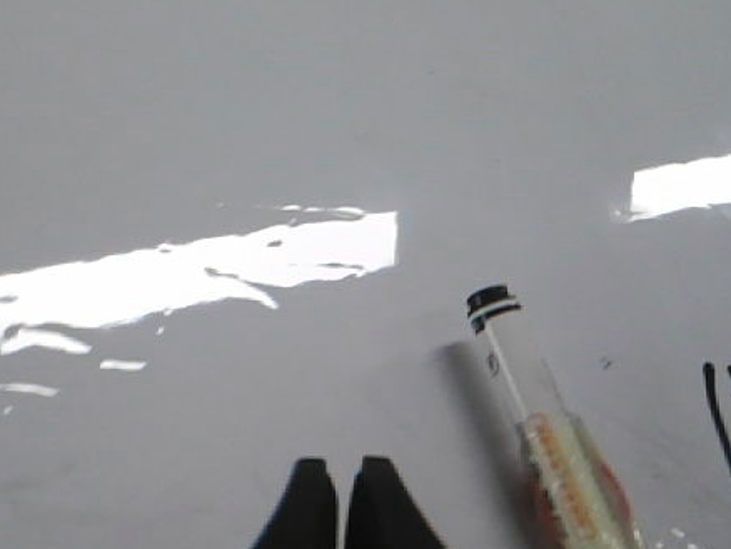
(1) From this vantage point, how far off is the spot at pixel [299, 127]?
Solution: 27.6 cm.
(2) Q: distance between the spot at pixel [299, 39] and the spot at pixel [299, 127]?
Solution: 3.8 cm.
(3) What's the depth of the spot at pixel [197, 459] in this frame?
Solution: 21.7 cm.
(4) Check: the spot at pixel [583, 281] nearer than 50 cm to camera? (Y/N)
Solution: Y.
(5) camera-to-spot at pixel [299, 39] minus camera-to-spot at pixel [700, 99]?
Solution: -6.1 cm.
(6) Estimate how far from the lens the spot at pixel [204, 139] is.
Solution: 26.2 cm.
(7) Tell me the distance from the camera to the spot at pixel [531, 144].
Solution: 30.8 cm.
